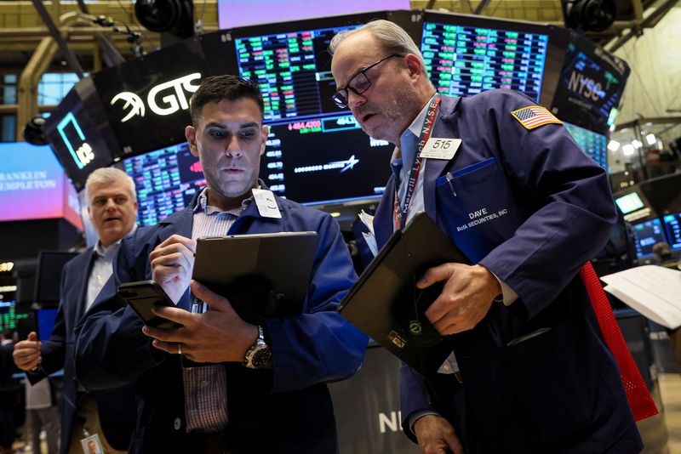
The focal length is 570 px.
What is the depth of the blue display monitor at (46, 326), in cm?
438.3
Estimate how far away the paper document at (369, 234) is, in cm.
208.7
